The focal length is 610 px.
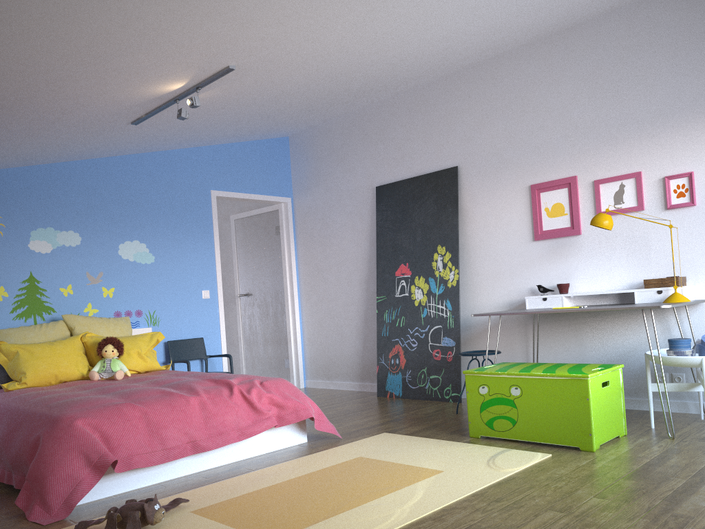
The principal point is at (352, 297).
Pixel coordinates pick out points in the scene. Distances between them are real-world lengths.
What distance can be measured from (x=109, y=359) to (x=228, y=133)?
2.40 metres

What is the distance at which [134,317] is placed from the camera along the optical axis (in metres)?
5.46

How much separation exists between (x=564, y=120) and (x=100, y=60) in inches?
130

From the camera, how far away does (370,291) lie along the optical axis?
6083 millimetres

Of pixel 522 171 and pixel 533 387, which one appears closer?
pixel 533 387

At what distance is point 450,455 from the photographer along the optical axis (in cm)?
339

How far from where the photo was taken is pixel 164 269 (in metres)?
5.69

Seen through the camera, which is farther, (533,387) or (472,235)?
(472,235)

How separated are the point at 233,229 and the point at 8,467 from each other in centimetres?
447

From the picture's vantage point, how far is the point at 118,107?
3.72m

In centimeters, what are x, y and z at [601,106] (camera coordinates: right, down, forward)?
(180, -138, 440)

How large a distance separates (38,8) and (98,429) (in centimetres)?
193

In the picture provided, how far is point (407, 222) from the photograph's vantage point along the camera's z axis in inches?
221

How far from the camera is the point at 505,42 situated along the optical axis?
4.52 metres

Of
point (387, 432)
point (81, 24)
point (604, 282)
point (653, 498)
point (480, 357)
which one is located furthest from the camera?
point (480, 357)

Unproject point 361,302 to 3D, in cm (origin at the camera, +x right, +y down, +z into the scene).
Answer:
(9, 5, 617)

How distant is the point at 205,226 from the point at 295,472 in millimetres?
3422

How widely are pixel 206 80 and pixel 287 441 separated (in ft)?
7.37

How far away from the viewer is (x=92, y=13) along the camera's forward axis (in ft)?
7.33

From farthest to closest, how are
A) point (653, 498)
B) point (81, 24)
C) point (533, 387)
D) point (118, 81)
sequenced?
point (533, 387) > point (118, 81) > point (653, 498) > point (81, 24)

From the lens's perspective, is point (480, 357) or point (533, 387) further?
point (480, 357)

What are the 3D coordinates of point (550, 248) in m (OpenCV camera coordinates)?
(1.53, -0.38, 4.72)

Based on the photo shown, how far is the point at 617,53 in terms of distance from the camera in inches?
170
